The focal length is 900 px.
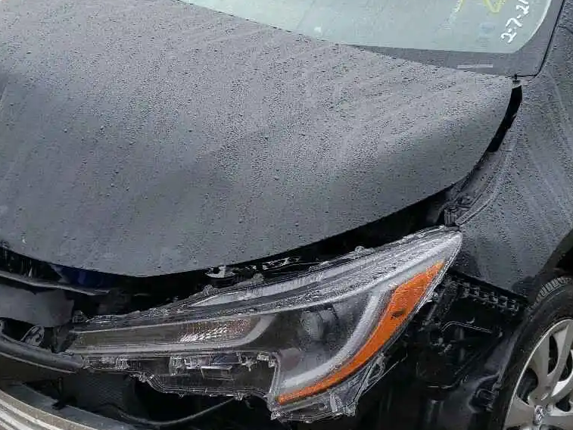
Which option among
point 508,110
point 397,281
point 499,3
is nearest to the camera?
point 397,281

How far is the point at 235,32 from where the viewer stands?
241 cm

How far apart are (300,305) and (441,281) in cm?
30

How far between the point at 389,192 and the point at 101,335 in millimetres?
625

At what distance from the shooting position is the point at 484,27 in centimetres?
231

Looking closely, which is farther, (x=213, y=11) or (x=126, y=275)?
(x=213, y=11)

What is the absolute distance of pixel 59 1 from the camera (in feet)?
8.92

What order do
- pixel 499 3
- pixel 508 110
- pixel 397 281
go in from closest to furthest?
pixel 397 281
pixel 508 110
pixel 499 3

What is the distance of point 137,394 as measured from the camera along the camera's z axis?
1808 mm

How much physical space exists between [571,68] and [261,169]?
911 mm

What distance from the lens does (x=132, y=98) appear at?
201 centimetres

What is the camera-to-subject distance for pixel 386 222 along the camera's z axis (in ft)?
5.96

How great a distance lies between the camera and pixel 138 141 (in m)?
1.89

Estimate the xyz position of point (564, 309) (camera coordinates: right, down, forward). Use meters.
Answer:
(0.66, 0.22, 2.10)

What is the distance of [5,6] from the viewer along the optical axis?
9.01ft

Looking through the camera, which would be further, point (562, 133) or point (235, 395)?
point (562, 133)

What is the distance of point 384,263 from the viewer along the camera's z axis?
168cm

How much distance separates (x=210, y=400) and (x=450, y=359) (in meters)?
0.50

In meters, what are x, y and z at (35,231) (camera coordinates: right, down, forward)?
(-0.51, 0.03, 1.86)

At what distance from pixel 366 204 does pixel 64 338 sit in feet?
2.15

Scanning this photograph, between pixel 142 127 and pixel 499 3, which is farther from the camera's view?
pixel 499 3

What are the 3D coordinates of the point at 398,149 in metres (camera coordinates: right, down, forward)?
(0.22, -0.13, 1.77)

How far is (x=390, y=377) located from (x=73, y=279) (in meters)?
0.69
